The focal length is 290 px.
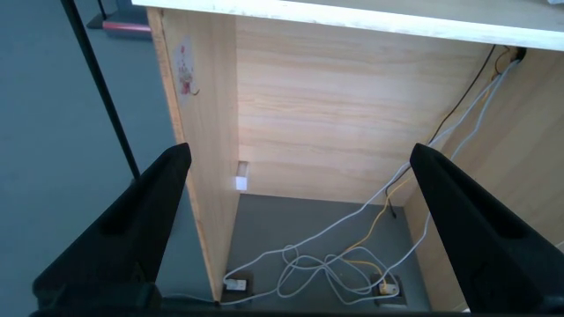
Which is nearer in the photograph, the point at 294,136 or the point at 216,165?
the point at 216,165

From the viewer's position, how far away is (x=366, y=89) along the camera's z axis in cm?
86.9

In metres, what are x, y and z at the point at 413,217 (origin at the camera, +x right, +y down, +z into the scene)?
(0.516, 0.202, 1.161)

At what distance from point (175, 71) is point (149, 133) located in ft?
3.677

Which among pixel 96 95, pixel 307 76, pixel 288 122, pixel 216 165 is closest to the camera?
pixel 216 165

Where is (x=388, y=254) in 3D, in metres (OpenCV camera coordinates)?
(0.397, 0.330, 1.110)

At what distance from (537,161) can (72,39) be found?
2.197 metres

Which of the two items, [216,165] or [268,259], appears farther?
[268,259]

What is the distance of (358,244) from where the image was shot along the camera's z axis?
112.2 centimetres

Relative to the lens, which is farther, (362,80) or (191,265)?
(191,265)

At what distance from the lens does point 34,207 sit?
110.1 cm

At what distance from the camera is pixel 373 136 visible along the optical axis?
99.2 cm

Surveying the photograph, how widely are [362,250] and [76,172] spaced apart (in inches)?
46.03

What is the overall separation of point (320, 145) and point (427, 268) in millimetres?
575

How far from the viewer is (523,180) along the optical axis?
0.711 m

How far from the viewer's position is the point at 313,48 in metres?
0.788

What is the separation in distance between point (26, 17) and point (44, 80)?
0.665 m

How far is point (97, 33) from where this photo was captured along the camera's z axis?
1822 millimetres

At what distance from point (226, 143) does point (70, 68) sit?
1323mm

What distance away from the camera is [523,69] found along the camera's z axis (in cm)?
73.2

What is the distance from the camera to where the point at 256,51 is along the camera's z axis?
0.794 metres

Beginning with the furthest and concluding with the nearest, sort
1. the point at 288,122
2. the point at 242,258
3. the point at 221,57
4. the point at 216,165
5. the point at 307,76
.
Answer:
the point at 242,258
the point at 288,122
the point at 307,76
the point at 216,165
the point at 221,57

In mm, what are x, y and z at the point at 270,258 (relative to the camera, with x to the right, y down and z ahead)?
(-40, 329, 1062)
